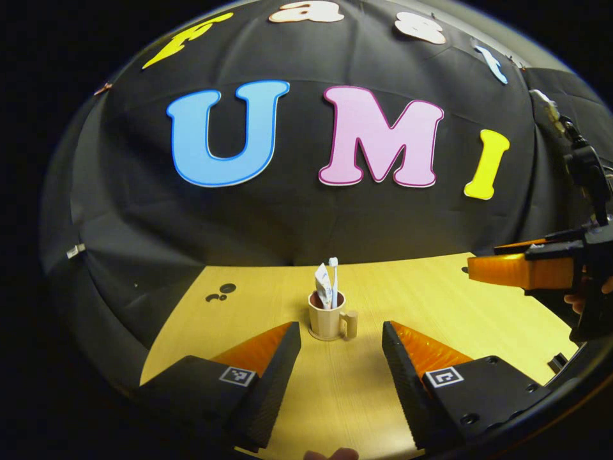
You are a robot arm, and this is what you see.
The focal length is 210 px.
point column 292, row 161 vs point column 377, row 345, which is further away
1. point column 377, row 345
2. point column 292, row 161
2.
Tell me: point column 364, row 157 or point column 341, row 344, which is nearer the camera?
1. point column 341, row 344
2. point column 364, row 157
1.
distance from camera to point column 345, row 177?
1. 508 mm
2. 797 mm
1.
